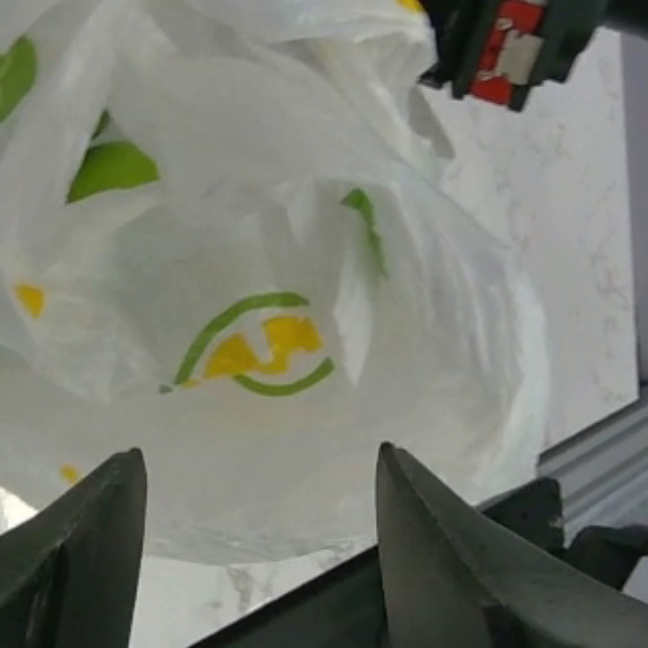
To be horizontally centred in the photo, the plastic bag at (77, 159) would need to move right.
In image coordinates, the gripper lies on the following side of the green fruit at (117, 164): right.
